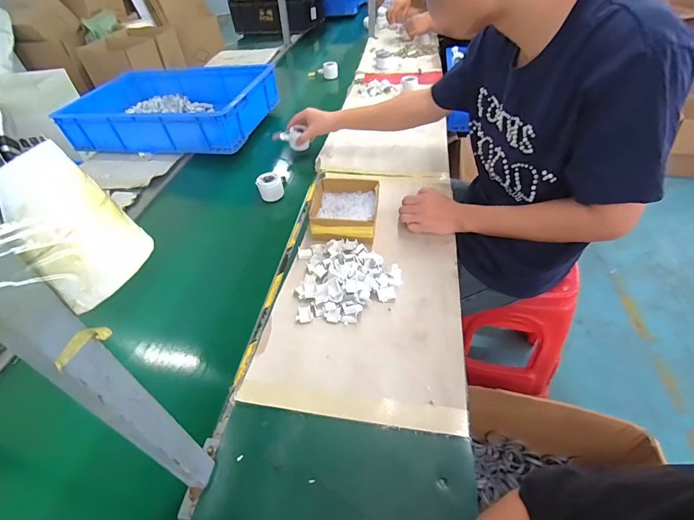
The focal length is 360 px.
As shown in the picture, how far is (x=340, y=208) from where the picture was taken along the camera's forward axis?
83.2cm

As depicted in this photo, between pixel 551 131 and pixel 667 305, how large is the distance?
4.890 ft

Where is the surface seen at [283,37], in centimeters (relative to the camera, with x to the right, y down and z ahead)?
(-35.1, -121.2, 200.7)

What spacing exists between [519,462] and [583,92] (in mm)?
1003

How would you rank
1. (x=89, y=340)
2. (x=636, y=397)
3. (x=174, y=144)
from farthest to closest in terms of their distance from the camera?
1. (x=636, y=397)
2. (x=174, y=144)
3. (x=89, y=340)

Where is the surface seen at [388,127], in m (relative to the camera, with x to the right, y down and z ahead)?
(0.116, -0.372, 1.030)

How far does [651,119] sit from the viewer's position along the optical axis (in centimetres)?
48.8

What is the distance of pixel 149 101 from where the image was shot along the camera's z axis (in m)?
1.341

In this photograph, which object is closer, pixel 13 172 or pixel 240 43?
pixel 13 172

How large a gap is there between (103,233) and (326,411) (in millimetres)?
373

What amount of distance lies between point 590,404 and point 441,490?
4.347 feet

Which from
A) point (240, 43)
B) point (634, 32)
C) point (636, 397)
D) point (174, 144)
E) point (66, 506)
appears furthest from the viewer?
point (240, 43)

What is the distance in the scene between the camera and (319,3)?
239.9 cm

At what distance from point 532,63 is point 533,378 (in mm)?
847

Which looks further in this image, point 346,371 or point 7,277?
point 346,371

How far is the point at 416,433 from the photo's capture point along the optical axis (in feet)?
1.542

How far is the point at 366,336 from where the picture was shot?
0.582m

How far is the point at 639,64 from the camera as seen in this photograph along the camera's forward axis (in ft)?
1.536

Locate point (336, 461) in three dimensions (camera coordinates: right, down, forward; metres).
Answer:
(-0.014, 0.260, 0.445)

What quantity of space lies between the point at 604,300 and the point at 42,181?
1871mm

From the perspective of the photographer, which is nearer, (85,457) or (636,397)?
(85,457)

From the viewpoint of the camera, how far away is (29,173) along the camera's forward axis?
0.203 meters

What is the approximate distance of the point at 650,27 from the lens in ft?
1.512
